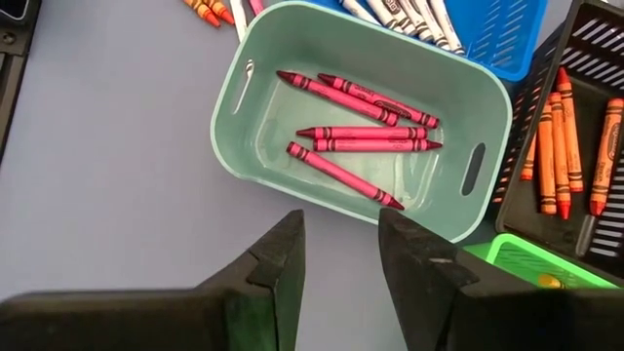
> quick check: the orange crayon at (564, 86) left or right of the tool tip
Right, that's it.
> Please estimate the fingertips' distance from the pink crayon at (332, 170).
4.4 inches, roughly.
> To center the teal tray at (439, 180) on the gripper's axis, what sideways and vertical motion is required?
It's 3.0 inches to the right and 1.0 inches down.
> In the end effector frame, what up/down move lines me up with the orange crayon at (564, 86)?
1.4 inches up.
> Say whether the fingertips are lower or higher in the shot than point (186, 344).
In the shot, the fingertips appear higher than point (186, 344).
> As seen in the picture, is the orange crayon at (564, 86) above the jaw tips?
Yes.
